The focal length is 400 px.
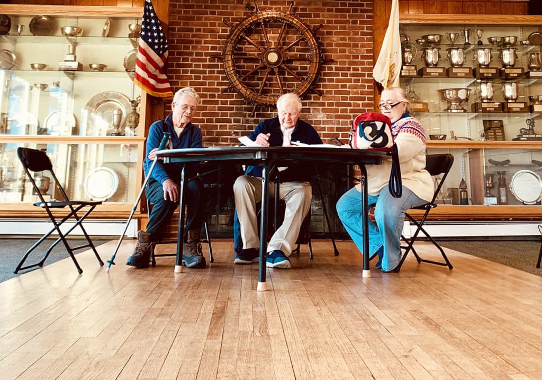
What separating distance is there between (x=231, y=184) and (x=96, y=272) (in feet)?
5.45

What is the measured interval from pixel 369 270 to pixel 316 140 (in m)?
1.00

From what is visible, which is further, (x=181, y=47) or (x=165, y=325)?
(x=181, y=47)

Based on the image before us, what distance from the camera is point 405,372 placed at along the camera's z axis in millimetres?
875

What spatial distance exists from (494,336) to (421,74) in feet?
12.7

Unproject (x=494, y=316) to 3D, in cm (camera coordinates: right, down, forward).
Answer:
(76, 43, 134)

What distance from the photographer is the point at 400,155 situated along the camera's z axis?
82.9 inches

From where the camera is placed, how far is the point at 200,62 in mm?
4238

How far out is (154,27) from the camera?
157 inches

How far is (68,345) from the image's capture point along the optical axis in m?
1.03

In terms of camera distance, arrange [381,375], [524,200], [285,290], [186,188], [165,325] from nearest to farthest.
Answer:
[381,375] < [165,325] < [285,290] < [186,188] < [524,200]

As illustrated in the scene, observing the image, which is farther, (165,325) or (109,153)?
(109,153)

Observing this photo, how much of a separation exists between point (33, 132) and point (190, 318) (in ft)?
12.7

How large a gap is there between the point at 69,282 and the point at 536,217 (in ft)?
14.6

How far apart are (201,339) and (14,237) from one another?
148 inches

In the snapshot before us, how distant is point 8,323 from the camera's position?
48.2 inches

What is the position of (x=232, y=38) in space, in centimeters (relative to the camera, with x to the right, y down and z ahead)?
(-41, -160, 420)

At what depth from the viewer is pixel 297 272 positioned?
7.17 ft

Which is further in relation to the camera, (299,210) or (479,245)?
(479,245)

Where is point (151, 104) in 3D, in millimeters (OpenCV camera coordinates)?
(-1263, -902, 4180)

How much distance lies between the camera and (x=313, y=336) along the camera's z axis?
112 cm

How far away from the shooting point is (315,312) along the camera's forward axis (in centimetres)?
137

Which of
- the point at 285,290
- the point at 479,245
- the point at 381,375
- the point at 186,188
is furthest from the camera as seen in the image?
the point at 479,245
